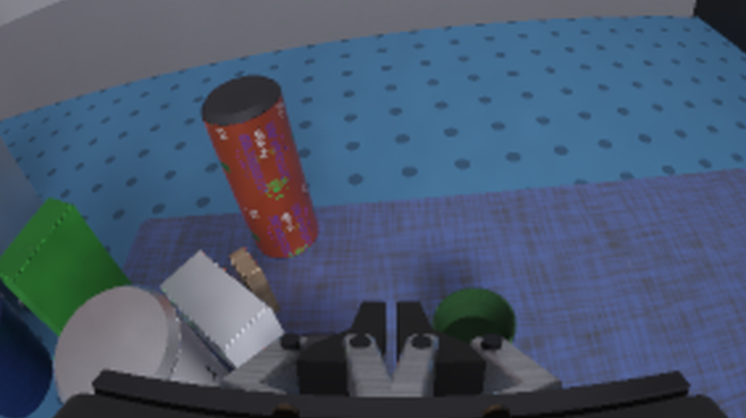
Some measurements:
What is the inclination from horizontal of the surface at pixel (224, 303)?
0°

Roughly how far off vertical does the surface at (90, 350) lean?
90°

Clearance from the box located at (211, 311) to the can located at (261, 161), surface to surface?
4 centimetres

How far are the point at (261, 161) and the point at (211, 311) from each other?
10 centimetres

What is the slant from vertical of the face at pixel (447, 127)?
90°

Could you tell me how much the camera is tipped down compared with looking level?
46°

